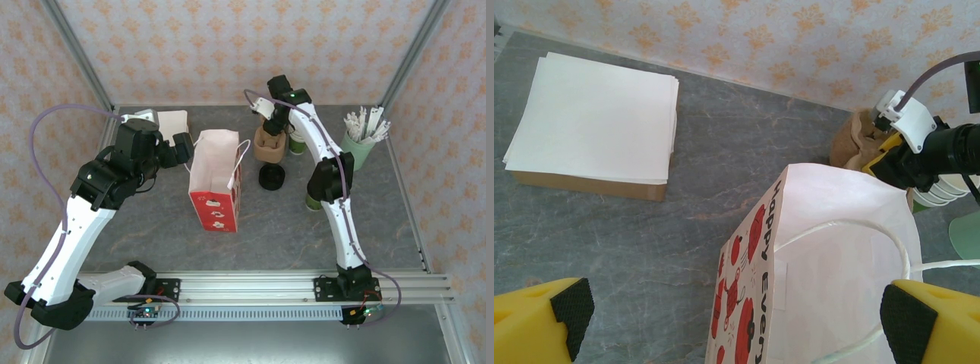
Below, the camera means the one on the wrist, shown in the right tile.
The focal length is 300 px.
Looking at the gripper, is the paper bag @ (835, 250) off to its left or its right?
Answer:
right
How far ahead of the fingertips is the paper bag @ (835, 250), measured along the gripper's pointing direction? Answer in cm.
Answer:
~20.4 centimeters
